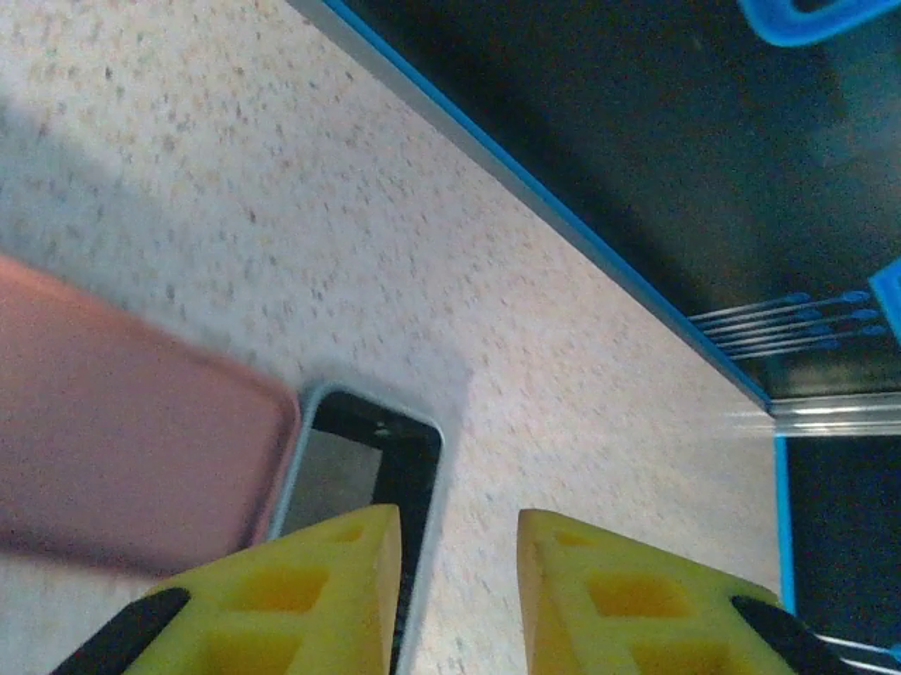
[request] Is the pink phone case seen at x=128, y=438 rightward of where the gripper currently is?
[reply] No
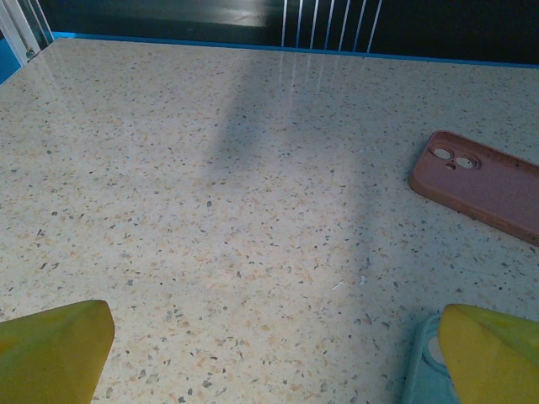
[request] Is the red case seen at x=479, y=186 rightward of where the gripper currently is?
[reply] Yes
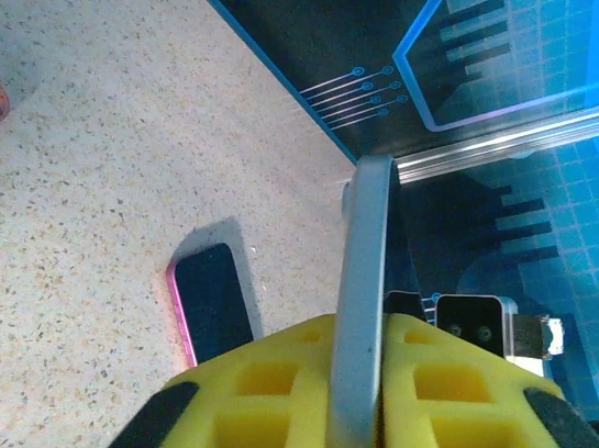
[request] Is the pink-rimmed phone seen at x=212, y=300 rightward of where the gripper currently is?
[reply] No
